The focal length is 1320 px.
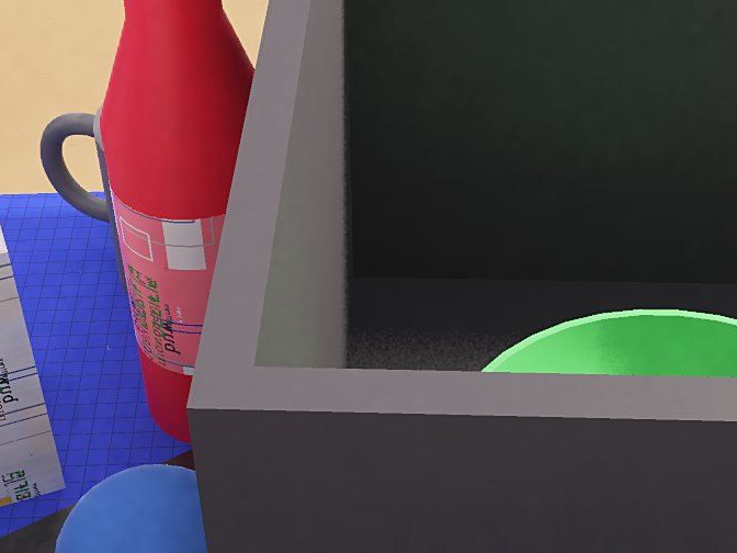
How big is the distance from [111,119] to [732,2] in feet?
0.777

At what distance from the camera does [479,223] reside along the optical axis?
577 mm

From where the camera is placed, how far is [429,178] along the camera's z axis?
562 mm

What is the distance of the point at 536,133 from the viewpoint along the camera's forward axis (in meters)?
0.545

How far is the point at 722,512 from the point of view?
0.253 m

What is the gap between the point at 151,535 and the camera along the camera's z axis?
413 millimetres

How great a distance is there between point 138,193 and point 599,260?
0.748 feet

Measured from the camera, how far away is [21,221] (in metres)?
0.640

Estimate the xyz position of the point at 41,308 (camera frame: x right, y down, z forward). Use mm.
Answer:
(-146, 14, 592)

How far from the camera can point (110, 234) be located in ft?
2.073

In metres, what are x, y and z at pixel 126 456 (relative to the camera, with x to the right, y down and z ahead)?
(-0.096, 0.072, 0.525)

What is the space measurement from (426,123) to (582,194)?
0.249ft

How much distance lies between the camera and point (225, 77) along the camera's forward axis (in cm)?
43.3

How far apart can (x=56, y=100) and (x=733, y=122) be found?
2.055 meters

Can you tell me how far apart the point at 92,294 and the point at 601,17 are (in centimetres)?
25.6

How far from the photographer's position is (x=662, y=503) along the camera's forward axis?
0.251 meters

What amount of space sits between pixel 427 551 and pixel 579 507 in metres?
0.032

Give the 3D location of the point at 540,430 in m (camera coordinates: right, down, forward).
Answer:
(0.031, 0.028, 0.240)
